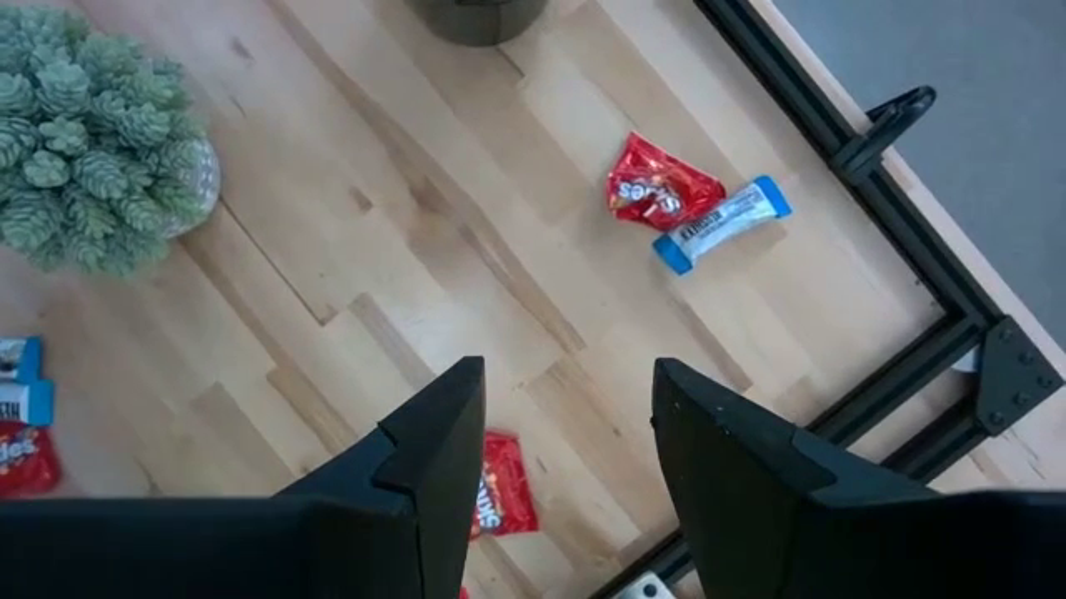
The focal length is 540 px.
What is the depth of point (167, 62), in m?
0.339
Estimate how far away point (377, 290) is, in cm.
39.8
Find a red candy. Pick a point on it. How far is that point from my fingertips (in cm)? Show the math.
Where the fingertips would meet: pixel (583, 388), depth ~ 10.9 cm
Red candy: pixel (663, 193), depth ~ 37.5 cm
Forward = object depth - fingertip depth = 37.5 - 10.9 = 26.6 cm
Right of the fingertips ~ 8.2 cm
Down from the fingertips ~ -8.9 cm
Distance = sqrt(forward**2 + right**2 + down**2) = sqrt(26.6**2 + 8.2**2 + (-8.9)**2) = 29.2 cm
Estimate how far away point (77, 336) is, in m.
0.405
